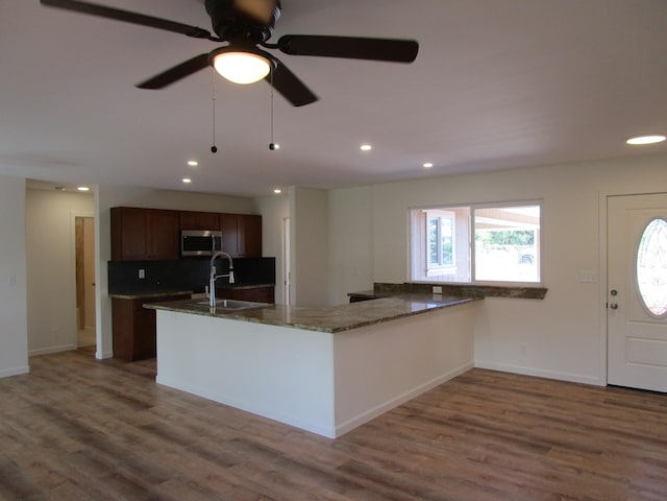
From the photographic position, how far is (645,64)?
7.03 feet

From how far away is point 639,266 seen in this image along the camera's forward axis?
437 centimetres

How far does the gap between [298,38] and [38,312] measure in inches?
256

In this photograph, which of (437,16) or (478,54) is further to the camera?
(478,54)

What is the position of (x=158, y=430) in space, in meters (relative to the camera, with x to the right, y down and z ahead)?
(-1.36, 1.40, 3.46)

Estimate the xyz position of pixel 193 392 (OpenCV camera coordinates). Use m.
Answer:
(-1.38, 1.40, 4.35)

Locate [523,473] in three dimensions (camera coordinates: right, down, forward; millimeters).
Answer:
(1179, 1380, 2746)

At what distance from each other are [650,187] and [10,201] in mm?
6922

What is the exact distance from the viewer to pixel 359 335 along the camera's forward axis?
3.51 m

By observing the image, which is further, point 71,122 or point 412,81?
point 71,122

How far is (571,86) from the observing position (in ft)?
7.95

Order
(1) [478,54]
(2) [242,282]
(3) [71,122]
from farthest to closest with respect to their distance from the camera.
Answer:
(2) [242,282]
(3) [71,122]
(1) [478,54]

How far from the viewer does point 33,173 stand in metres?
5.04

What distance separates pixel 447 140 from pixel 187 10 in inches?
96.4

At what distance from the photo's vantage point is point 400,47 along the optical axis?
148 cm

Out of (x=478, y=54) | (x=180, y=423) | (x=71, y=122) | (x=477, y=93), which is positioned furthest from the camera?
(x=180, y=423)

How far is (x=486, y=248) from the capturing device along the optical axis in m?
5.29

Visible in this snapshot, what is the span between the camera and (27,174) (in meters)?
5.12

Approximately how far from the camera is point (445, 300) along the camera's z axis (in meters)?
4.87

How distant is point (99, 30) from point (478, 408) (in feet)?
12.5

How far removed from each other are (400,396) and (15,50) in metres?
3.59

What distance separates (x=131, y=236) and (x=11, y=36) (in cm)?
447

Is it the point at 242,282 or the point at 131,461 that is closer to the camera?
the point at 131,461
